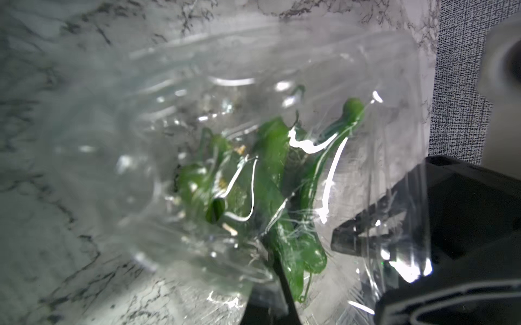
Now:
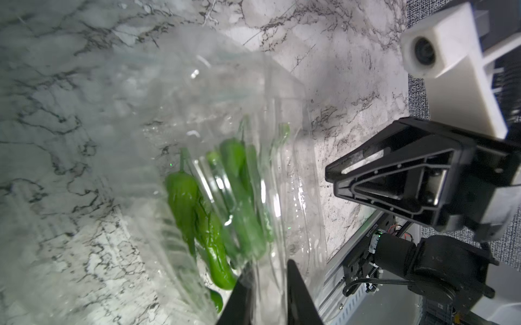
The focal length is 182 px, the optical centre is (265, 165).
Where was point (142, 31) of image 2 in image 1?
[75, 12]
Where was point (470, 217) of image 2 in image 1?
moved
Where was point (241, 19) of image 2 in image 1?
[252, 1]
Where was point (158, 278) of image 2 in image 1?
out of view
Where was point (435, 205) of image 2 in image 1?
out of view
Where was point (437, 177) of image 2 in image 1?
out of view
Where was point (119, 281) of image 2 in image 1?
out of view
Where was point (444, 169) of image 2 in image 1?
out of view
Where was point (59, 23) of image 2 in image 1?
out of view
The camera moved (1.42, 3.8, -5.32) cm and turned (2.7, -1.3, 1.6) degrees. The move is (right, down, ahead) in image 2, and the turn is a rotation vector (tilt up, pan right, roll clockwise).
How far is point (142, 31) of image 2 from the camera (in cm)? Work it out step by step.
Match in image 1: (75, 12)
Lens distortion: small, but non-square pixels can throw off triangulation
Depth ≈ 12.3 cm
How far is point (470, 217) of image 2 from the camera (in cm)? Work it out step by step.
Match in image 1: it moved, so can't triangulate
Depth ≈ 12.3 cm
